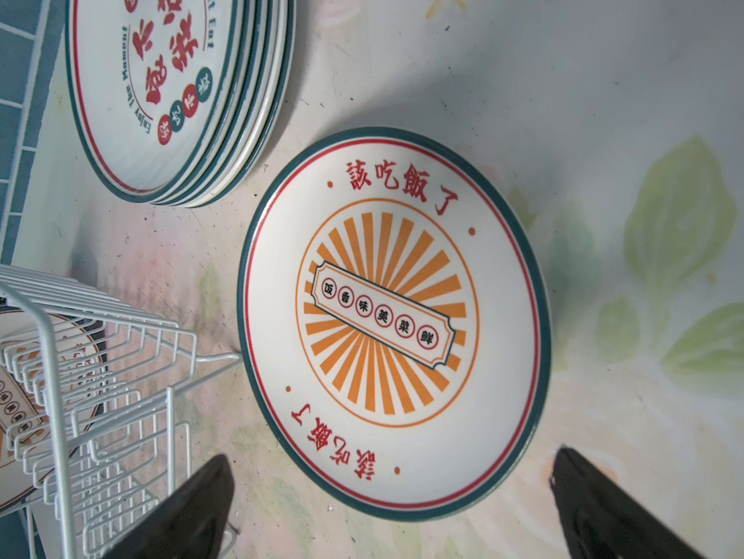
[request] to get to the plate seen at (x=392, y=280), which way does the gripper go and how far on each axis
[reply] Right: 0.004 metres; up: 0.012 metres; forward: 0.089 metres
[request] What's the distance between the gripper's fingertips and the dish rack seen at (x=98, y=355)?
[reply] Approx. 0.405 metres
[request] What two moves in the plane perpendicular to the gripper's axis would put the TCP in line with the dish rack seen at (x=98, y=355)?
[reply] Left: 0.310 metres; down: 0.137 metres
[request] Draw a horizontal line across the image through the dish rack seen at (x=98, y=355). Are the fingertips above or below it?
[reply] Below
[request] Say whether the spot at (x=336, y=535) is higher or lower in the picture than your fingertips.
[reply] Lower
